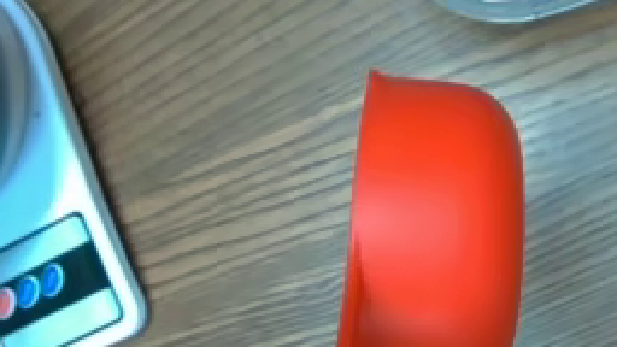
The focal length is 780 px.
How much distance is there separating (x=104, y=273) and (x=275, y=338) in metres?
0.085

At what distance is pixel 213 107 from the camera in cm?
38.0

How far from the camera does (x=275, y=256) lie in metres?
0.362

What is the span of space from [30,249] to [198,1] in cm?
14.3

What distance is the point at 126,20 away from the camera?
1.312 ft

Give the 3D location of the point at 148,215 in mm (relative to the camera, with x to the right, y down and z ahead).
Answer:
(-77, 20, 385)

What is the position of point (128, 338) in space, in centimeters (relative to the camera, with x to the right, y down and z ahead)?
(-8.5, 7.9, 38.2)

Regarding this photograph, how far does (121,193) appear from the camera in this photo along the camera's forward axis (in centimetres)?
39.1

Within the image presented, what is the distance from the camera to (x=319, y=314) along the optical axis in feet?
1.155

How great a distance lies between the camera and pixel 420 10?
0.351 meters

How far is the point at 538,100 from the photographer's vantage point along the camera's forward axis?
0.330m

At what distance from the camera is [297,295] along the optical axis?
0.356 meters

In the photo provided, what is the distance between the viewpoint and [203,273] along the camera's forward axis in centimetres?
37.3

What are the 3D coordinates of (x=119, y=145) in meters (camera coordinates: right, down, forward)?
(-0.092, -0.014, 0.394)

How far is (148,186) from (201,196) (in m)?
0.029
